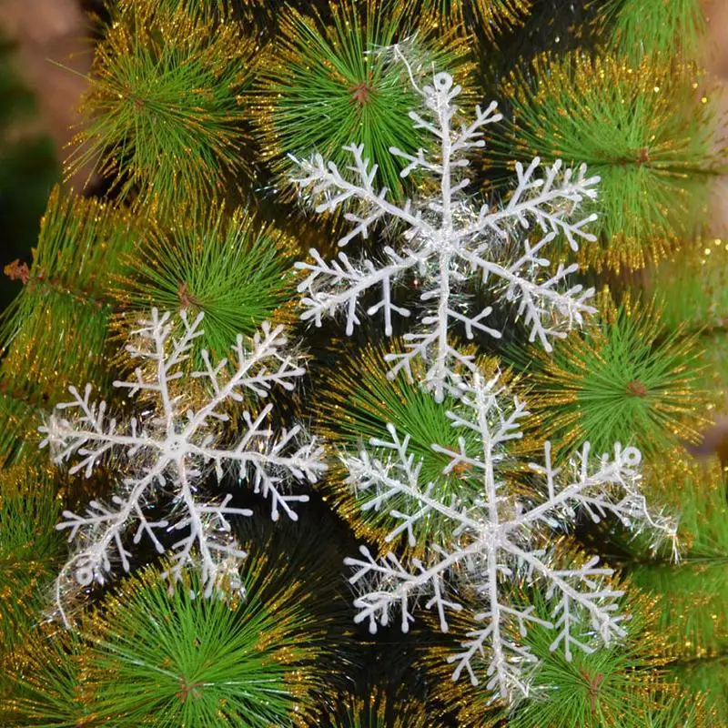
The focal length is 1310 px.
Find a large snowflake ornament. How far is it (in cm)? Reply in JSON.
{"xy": [450, 240], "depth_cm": 43.8}
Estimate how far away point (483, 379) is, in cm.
44.2
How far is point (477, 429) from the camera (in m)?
0.44
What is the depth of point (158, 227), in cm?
47.0
